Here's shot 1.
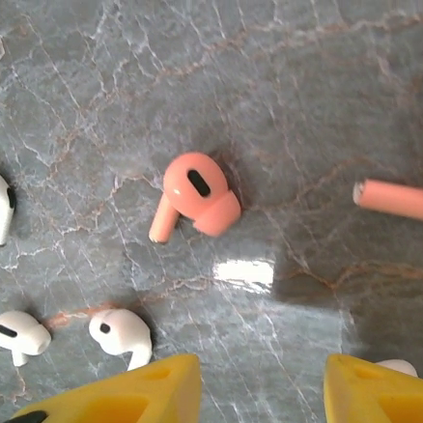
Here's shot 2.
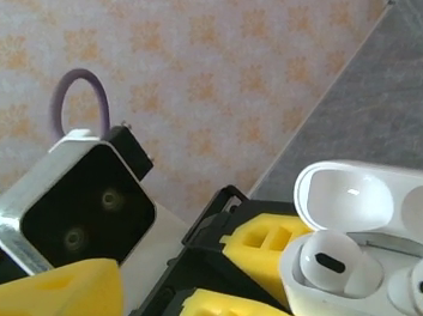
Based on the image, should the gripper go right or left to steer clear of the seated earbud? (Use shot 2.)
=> left
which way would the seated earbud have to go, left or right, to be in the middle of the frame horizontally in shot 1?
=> right
